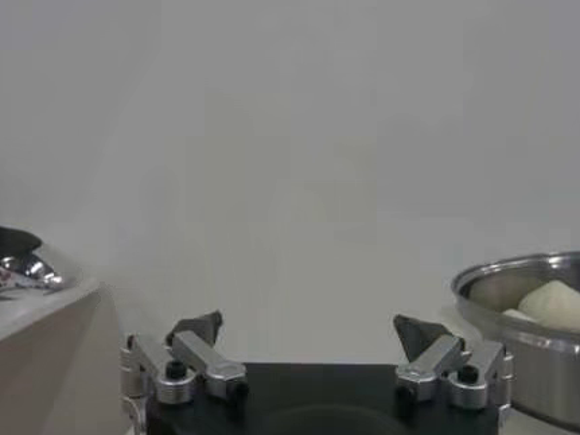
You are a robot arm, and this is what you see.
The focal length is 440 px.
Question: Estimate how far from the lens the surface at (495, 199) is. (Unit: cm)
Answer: 67.6 cm

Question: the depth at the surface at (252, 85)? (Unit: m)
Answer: 0.692 m

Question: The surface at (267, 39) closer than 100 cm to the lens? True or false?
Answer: true

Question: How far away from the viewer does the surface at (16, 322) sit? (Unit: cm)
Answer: 54.8 cm

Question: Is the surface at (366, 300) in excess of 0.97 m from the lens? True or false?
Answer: false

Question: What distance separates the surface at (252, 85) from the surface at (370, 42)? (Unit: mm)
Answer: 193 mm

